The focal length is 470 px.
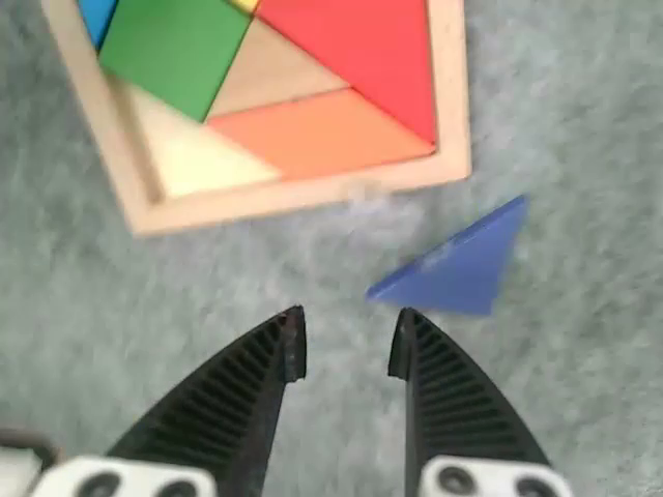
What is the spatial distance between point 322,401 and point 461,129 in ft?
0.44

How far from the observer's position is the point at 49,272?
18.7 cm

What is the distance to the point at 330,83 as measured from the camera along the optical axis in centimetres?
14.6

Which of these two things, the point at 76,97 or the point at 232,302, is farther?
the point at 232,302

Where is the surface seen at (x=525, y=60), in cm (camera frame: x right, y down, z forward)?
(6.0, -6.2, 15.3)

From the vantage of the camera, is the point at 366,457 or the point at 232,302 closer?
the point at 232,302

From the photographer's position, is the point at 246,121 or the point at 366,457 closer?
the point at 246,121

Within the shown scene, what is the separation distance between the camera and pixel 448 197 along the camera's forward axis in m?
0.17

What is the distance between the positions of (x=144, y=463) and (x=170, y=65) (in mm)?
119

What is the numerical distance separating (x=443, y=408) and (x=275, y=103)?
10.5 centimetres

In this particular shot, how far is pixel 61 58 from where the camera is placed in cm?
15.3

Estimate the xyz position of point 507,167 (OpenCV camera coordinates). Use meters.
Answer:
(0.059, -0.030, 0.169)

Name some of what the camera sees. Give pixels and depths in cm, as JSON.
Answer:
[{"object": "dark blue triangle", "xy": [461, 271], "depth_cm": 17.9}]

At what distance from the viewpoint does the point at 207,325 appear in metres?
0.20

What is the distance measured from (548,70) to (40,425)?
0.26 metres

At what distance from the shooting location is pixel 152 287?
190 mm

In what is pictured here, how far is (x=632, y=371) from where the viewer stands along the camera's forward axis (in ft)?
0.69

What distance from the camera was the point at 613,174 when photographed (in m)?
0.17
